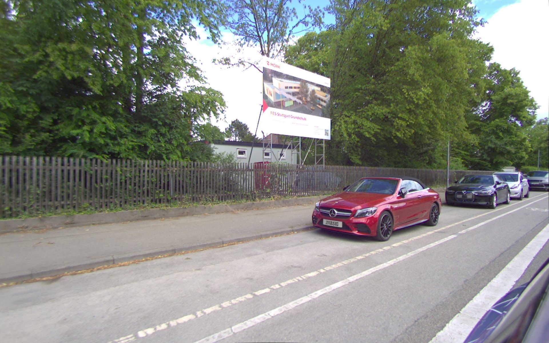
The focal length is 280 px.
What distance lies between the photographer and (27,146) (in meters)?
6.11

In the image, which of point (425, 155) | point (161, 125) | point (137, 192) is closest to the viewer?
point (137, 192)

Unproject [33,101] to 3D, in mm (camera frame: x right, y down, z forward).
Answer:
(-5168, -1402, 6173)

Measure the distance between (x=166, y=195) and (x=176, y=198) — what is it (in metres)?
0.33

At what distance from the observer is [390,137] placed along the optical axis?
54.0ft

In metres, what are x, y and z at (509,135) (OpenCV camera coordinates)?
(25.43, -3.41, 30.26)

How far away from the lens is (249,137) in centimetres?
6111

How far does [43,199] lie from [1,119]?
1.76 meters

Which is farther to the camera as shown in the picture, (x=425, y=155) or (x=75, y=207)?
(x=425, y=155)

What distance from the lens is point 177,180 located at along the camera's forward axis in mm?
8583

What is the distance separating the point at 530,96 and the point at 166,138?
3699 centimetres

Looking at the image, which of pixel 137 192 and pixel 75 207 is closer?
pixel 75 207

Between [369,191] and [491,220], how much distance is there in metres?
4.56

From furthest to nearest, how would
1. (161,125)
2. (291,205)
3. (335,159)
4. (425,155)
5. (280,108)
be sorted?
(425,155)
(335,159)
(280,108)
(291,205)
(161,125)

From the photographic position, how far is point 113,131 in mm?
7049

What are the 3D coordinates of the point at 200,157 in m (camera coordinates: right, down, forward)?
(-2.17, -0.30, 8.73)

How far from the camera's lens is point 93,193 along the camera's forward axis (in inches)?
264

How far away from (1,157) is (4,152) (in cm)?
40

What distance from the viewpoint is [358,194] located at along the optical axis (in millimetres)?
6888

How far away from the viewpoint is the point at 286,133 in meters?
12.3

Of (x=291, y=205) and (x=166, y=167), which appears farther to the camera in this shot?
(x=291, y=205)

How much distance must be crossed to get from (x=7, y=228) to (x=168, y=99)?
485 centimetres

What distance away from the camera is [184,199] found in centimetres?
807
